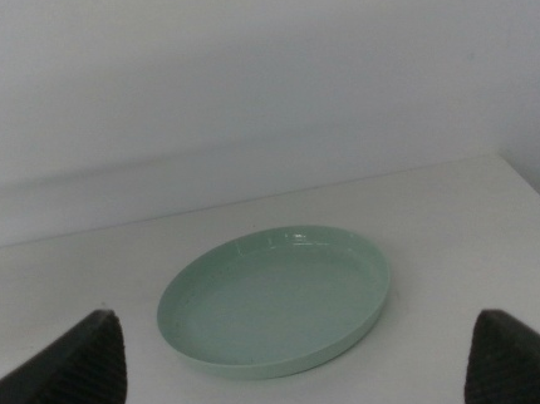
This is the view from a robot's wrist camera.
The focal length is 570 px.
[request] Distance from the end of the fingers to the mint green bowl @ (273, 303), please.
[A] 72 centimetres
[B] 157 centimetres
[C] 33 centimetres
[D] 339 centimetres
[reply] [C]
